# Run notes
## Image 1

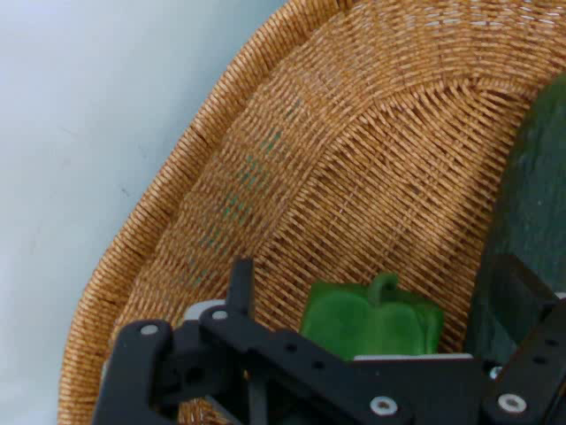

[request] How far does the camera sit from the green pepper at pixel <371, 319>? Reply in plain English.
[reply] Its depth is about 22.7 cm.
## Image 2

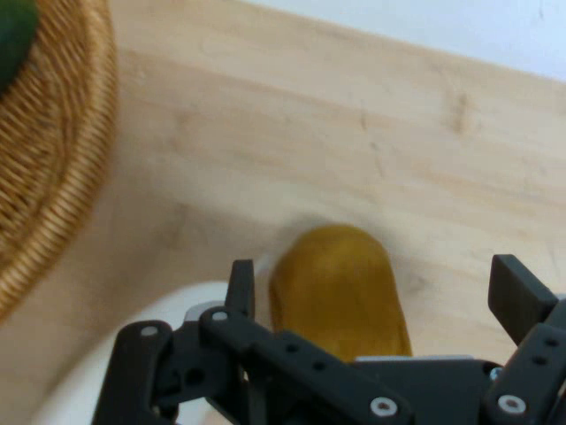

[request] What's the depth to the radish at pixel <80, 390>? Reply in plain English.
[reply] Looks like 22.2 cm.
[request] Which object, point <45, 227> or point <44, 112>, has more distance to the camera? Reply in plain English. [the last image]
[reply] Farther: point <44, 112>
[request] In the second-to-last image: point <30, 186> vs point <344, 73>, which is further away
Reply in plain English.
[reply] The more distant is point <30, 186>.
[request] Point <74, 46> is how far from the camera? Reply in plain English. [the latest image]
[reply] Maybe 26.7 cm.
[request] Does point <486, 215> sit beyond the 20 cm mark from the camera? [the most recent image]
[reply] Yes
